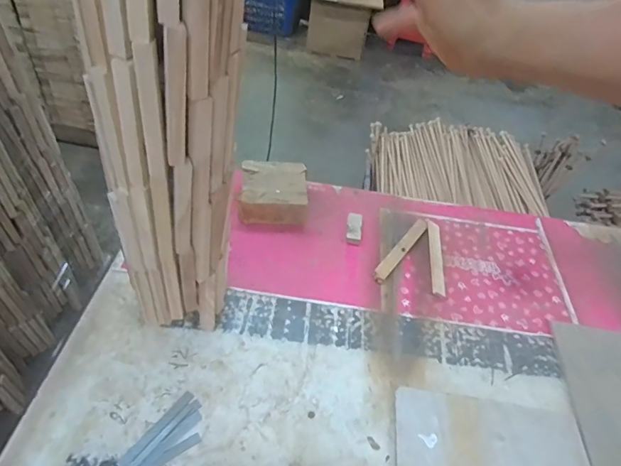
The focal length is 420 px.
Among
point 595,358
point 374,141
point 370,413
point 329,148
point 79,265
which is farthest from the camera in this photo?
point 329,148

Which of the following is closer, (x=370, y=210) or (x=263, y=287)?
(x=263, y=287)

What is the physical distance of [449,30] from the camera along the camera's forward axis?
29.4 centimetres

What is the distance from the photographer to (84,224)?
1296mm

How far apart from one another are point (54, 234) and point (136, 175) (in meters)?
0.94

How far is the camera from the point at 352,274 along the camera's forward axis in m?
0.89

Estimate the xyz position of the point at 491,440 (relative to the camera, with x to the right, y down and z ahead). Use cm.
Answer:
(28.4, 32.6, 66.6)

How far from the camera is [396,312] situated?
2.717 ft

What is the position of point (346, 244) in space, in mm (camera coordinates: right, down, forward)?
(79, 24, 933)

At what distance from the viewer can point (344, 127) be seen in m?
2.44

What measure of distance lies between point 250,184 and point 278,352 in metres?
0.39

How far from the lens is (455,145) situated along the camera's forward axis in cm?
160.3

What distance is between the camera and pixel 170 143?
0.45 meters

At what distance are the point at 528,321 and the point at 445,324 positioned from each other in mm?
176

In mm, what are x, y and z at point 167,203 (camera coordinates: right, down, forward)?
(-172, -35, 510)

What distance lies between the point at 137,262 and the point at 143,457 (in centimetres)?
27.8

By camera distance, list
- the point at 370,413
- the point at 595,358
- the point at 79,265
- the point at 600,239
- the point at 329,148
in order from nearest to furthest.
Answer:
the point at 370,413 → the point at 595,358 → the point at 600,239 → the point at 79,265 → the point at 329,148

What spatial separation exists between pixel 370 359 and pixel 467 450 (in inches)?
7.93

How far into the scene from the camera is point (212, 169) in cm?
50.9

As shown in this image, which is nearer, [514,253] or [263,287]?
[263,287]

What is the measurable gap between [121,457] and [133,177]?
403 millimetres

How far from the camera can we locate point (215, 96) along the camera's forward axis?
442 mm
